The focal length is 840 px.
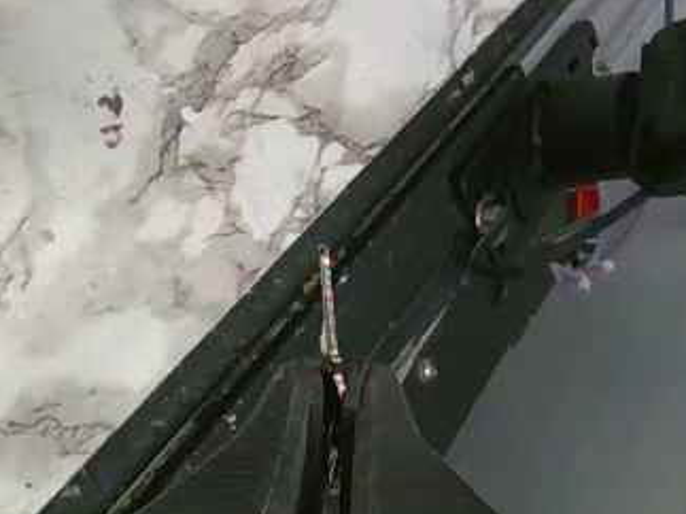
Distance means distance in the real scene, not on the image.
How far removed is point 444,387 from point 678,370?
0.330 metres

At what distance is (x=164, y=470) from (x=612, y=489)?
15.10 inches

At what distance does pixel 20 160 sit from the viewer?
0.279m

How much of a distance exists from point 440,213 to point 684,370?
14.13 inches

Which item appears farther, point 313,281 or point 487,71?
point 487,71

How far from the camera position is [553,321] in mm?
529

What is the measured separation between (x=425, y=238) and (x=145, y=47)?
184 mm

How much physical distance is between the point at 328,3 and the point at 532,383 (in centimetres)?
26.0

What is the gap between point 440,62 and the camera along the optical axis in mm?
450

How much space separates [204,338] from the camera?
33.4 cm

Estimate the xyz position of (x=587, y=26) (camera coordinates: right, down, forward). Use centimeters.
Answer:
(16.7, -15.7, 56.4)

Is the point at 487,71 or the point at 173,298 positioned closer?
the point at 173,298

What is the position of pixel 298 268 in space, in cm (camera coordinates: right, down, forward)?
(-1.9, 0.5, 37.3)

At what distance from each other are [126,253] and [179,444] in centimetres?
7.8

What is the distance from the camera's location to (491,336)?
1.564ft

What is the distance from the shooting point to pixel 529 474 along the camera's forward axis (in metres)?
0.503

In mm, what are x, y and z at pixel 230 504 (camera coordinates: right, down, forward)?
(-11, 25, 83)

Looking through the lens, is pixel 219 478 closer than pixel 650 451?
Yes

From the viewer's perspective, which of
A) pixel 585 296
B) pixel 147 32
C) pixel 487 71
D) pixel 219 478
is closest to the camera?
pixel 219 478

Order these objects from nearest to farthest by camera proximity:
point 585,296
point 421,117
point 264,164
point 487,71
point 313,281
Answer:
point 264,164 → point 313,281 → point 421,117 → point 487,71 → point 585,296

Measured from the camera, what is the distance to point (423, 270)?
43.8cm

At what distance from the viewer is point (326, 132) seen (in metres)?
0.385

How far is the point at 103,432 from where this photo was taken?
0.299 meters
